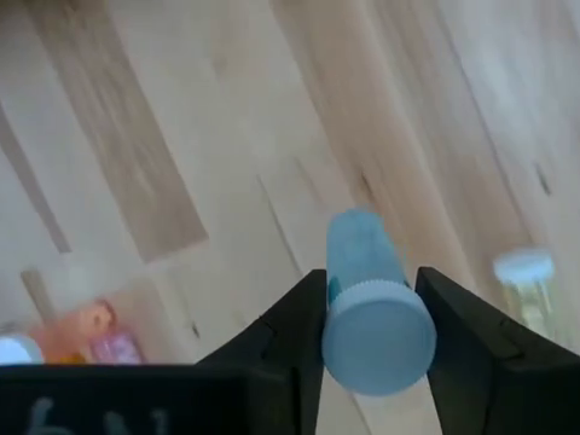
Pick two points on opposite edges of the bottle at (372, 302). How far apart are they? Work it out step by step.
Physical span ≈ 2.0 cm
Edges: (327, 300), (424, 305)
Apparent span = √((424 - 327)² + (305 - 300)²) = 97 px
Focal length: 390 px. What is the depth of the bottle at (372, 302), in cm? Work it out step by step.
Depth = focal length · physical span / apparent span = 390 · 2.0 / 97 = 8.0 cm
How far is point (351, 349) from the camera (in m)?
0.081
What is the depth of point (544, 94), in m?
0.190
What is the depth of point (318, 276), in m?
0.101
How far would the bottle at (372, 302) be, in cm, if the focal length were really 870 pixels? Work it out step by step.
Depth = focal length · physical span / apparent span = 870 · 2.0 / 97 = 17.9 cm
